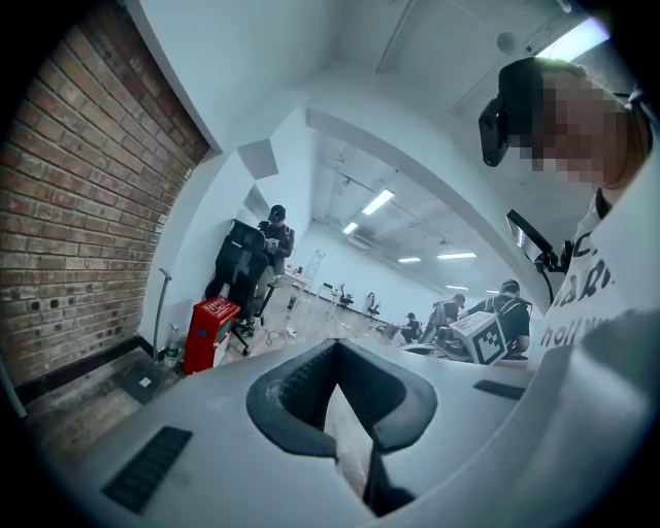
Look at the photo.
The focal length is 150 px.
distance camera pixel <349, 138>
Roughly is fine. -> 45 inches.
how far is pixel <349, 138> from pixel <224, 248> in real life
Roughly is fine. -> 55 inches.
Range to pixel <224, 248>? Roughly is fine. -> 44 inches.
